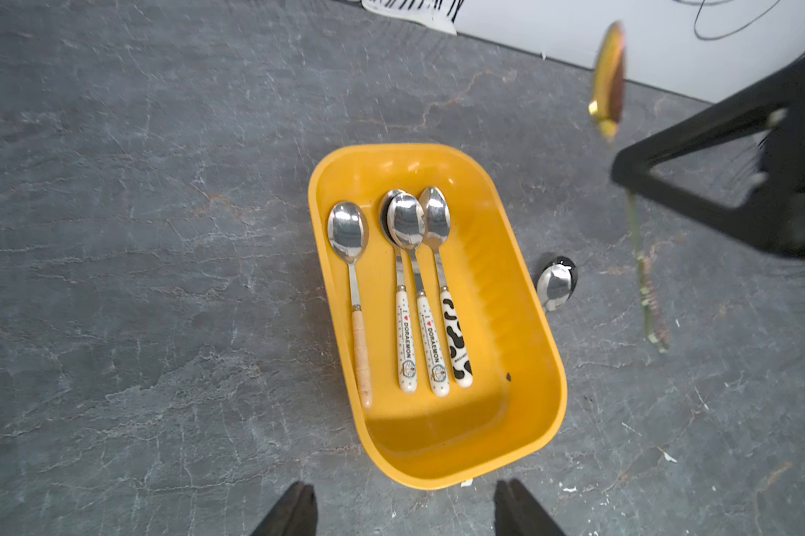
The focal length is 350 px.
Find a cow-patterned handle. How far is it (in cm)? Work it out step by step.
Position in the image: (450, 319)
Opposite edges: (444, 289), (465, 386)
Size in pixels = sqrt((465 - 444)^2 + (386 - 289)^2) = 99 px
Actual size: about 8.5 cm
Distance from the camera = focal length * actual size / size in pixels = 350 * 8.5 / 99 = 30.1 cm
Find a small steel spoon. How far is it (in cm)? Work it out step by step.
Position in the image: (405, 215)
Opposite edges: (402, 193), (429, 379)
Size in pixels = sqrt((429 - 402)^2 + (379 - 193)^2) = 188 px
Actual size: about 16.1 cm
Distance from the camera = focal length * actual size / size in pixels = 350 * 16.1 / 188 = 30.0 cm
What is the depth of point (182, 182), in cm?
30.3
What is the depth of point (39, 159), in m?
0.277
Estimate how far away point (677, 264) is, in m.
0.450
